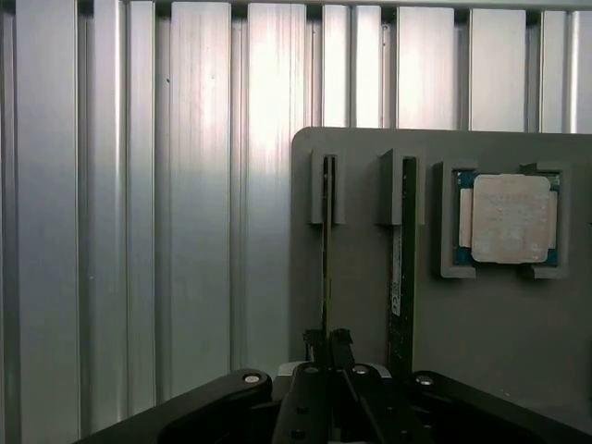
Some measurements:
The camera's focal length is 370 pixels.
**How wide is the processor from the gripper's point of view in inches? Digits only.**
1.9

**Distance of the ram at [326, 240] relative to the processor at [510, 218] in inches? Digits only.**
3.5

